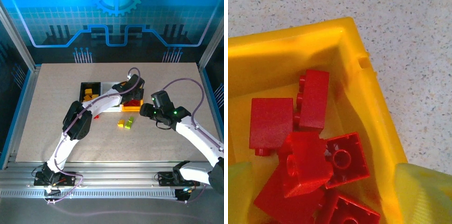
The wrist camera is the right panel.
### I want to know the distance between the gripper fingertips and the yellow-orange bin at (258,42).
8.4cm

